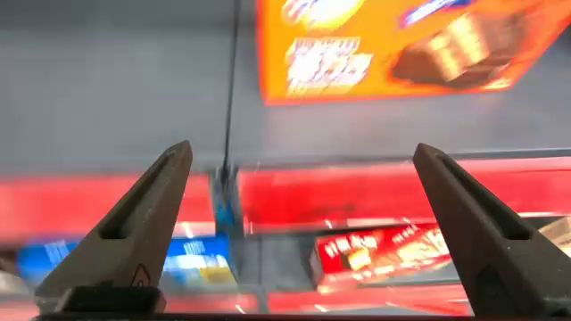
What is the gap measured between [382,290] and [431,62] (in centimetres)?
47.8

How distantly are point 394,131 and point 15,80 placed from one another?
0.284 meters

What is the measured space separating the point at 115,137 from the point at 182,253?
29.3 cm

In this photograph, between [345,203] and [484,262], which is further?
[345,203]

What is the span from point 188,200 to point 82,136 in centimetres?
8.3

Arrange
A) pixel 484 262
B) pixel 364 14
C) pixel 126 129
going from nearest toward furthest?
pixel 484 262 < pixel 364 14 < pixel 126 129

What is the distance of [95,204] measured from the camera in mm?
182

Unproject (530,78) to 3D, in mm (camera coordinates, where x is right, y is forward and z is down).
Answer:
(195, 230, -64)

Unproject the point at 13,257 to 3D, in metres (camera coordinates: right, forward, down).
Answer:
(-0.449, 0.475, 0.163)

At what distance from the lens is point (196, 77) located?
0.737ft

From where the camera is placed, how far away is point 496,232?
0.257ft

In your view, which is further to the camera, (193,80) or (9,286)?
(9,286)

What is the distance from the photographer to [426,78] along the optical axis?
0.206m

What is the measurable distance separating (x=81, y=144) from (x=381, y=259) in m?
0.434

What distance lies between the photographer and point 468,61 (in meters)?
0.197

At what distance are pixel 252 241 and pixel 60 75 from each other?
0.448 meters

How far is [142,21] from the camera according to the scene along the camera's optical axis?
0.261 metres

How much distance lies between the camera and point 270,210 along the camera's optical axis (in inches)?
7.54

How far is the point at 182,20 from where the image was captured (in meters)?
0.262

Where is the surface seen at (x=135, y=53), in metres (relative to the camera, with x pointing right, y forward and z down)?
(-0.124, 0.238, -0.088)

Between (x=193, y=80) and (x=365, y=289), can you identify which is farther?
(x=365, y=289)

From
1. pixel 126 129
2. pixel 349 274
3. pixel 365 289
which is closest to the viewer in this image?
pixel 126 129

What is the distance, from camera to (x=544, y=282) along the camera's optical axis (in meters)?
0.065
